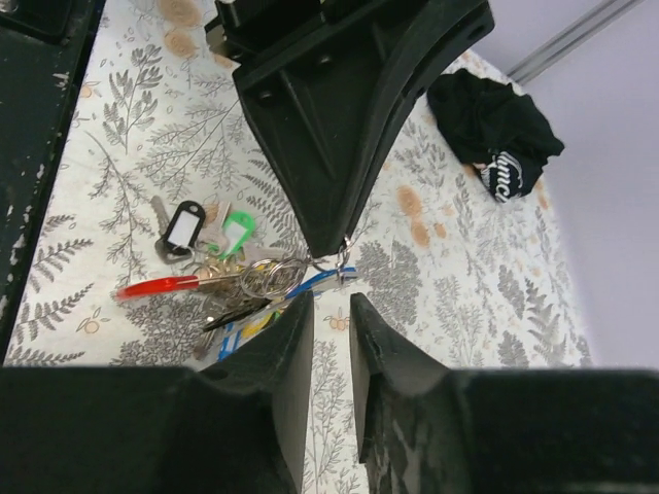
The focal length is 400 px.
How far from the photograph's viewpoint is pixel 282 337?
0.099 m

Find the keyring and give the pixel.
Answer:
[341,247]

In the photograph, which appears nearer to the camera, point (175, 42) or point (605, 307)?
point (175, 42)

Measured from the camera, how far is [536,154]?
0.607m

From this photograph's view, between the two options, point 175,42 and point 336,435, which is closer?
point 336,435

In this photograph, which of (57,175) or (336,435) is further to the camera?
(336,435)

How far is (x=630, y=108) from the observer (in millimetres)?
649

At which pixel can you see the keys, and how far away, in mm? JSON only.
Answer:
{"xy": [221, 242], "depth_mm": 314}

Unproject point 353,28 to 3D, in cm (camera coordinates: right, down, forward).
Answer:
(0.7, -8.0, 14.3)

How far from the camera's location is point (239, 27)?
0.487ft

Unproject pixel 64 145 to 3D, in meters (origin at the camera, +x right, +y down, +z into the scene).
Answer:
(-0.183, -0.072, 0.271)

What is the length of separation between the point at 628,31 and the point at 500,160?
0.381m

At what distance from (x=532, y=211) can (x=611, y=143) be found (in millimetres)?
182

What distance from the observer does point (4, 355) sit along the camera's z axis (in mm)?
219

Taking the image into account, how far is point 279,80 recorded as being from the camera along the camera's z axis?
6.34 inches

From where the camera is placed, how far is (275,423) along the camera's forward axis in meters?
0.061

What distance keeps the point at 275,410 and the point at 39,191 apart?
0.270 meters

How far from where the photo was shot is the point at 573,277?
660mm

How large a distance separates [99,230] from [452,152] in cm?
45.5
